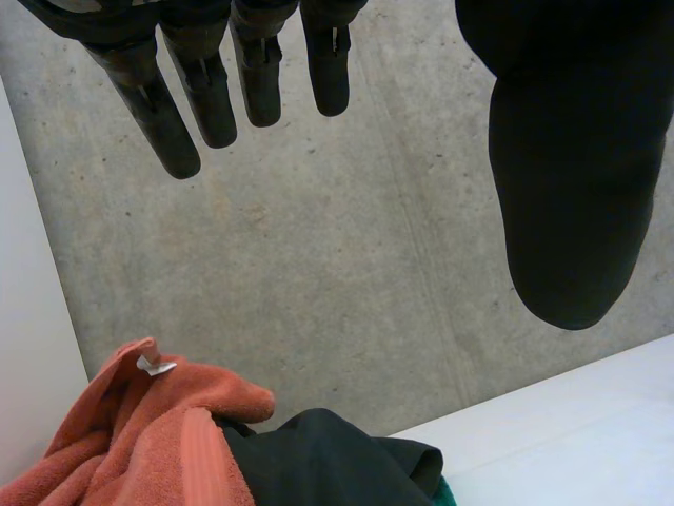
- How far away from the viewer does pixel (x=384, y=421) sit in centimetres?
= 68.6
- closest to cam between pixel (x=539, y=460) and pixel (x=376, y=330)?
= pixel (x=539, y=460)
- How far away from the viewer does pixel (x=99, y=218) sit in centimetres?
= 64.8
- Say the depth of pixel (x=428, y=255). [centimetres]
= 70.4
